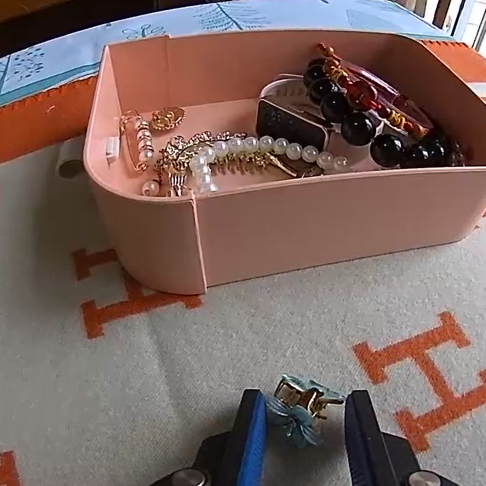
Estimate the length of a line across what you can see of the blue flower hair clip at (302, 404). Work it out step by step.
Actual size ≈ 2.0 cm
Edges: (285, 436), (315, 381)
Size in the image = √((315 − 285)² + (436 − 381)²) = 63 px
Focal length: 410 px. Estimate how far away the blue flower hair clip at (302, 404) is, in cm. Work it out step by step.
Distance = focal length × actual size ÷ size in the image = 410 × 2.0 ÷ 63 = 13.0 cm
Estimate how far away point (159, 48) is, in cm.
17.5
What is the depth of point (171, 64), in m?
0.185
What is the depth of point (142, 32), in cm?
28.1
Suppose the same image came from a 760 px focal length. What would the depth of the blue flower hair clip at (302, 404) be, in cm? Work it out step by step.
Distance = focal length × actual size ÷ size in the image = 760 × 2.0 ÷ 63 = 24.1 cm
